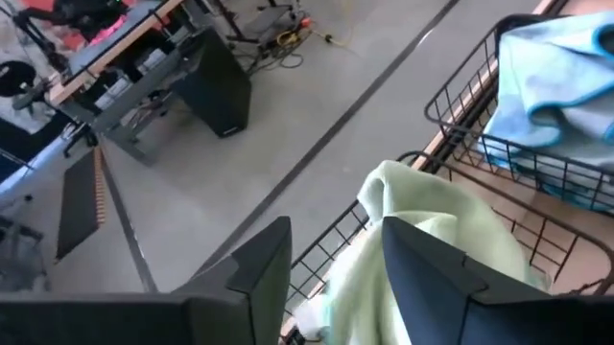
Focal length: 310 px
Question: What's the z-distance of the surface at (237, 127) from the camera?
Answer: 2.37 metres

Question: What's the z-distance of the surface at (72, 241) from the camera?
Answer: 2.55 metres

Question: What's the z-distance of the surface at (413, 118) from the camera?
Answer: 1.73 metres

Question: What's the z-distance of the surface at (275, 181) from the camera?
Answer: 1.91 metres

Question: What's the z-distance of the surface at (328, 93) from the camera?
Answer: 2.20 metres

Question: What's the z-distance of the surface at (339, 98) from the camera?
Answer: 2.12 metres

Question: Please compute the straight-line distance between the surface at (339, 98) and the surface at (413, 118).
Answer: 0.58 metres

